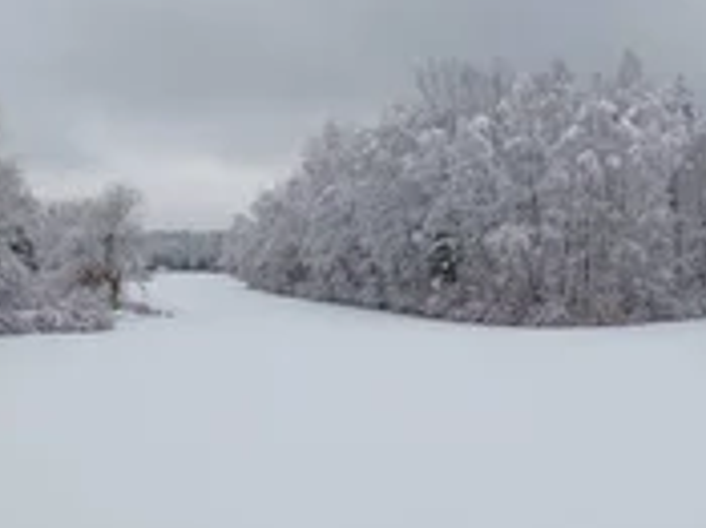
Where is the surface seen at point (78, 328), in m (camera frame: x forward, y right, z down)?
(37.79, -8.08, 2.02)

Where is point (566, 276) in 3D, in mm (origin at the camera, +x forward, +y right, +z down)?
(42441, 8446, 482)

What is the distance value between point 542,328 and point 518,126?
10805mm

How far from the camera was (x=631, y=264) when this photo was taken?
42.4 metres

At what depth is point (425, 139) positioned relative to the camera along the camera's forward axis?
158 ft

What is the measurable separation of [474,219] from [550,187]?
450cm

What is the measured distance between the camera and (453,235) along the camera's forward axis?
48163mm

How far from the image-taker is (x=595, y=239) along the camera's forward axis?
4241 cm

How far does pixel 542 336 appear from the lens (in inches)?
1335

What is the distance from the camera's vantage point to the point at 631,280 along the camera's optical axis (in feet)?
140

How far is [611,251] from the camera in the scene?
4206 cm

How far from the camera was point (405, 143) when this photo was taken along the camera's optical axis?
51504mm

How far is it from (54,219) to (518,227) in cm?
2500

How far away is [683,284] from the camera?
150ft

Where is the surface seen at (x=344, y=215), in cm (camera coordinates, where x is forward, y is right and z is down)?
(5600, -3, -240)
